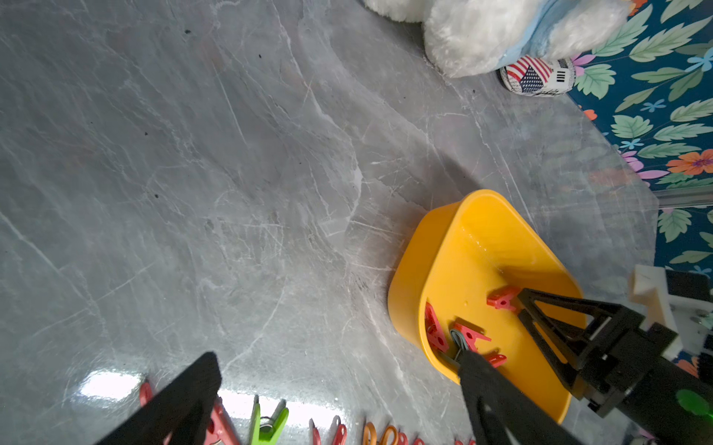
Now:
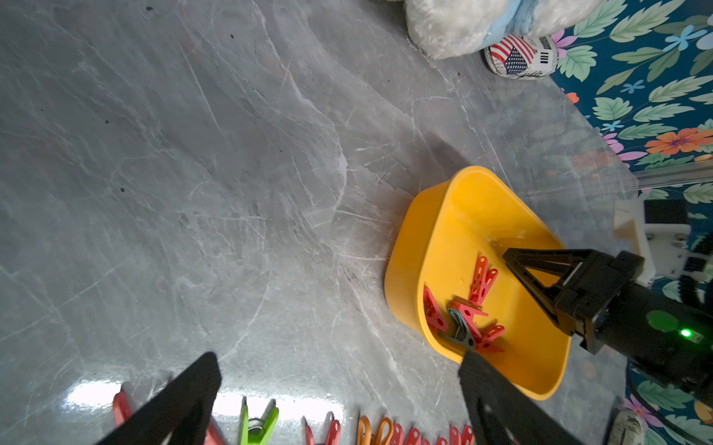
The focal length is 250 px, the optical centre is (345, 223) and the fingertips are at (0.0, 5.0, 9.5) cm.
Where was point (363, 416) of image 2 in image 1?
[369, 422]
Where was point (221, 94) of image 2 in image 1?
[247, 109]
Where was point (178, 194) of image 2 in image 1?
[205, 201]
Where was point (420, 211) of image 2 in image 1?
[429, 229]
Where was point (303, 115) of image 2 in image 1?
[322, 129]
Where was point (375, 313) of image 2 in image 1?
[383, 322]
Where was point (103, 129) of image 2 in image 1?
[142, 140]
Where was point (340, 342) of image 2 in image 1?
[349, 348]
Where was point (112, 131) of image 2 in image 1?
[150, 142]
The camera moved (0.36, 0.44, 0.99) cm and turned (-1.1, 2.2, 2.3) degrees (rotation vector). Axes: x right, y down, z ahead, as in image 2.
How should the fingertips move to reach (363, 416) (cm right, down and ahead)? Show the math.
Same point in image 1: (369, 422)
Lens distortion: small
With the camera's turn undone = (369, 422) rotated by (1.1, -2.2, -2.3) degrees = (367, 413)
Shift in x = 367 - 363 = 4 px, too small to triangulate
Estimated depth ~ 22.9 cm
Right of the camera ~ 1.7 cm
Down from the camera ~ 16.6 cm
Offset = (right, down, depth) - fingertips = (1.7, 16.6, 22.9) - (0.0, 5.0, 9.5) = (1.7, 11.6, 13.4) cm
Is that point where the fingertips would close? no
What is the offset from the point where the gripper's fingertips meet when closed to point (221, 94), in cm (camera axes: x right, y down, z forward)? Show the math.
Same point in image 1: (247, 109)
Lens distortion: small
With the camera's turn undone = (247, 109) rotated by (1.1, -2.2, -2.3) degrees = (230, 106)
Shift in y = 106 - 94 = 12 px
Pixels from centre = 106 - 223 = -117 px
Depth = (focal length * move down - pixels from centre * move ahead) / shift = (250 * 0.44 - (-117) * 0.99) / 12 = (110 - (-115.83)) / 12 = 225.83 / 12 = 18.8 cm
Right of the camera ~ -9.3 cm
Down from the camera ~ -9.1 cm
Offset = (right, down, depth) - fingertips = (-9.3, -9.1, 18.8) - (0.0, 5.0, 9.5) = (-9.3, -14.1, 9.3) cm
Is that point where the fingertips would close? no
